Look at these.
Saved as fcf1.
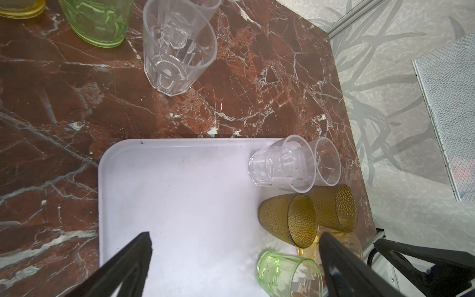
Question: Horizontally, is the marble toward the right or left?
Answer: left

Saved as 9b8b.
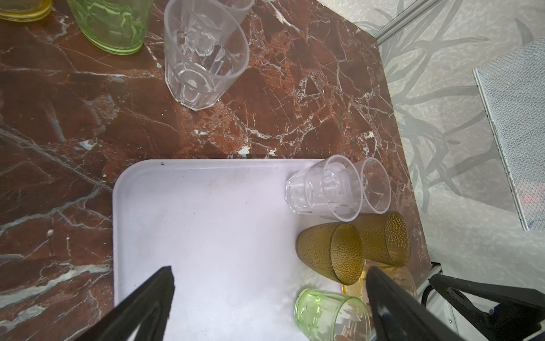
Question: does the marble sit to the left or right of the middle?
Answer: left

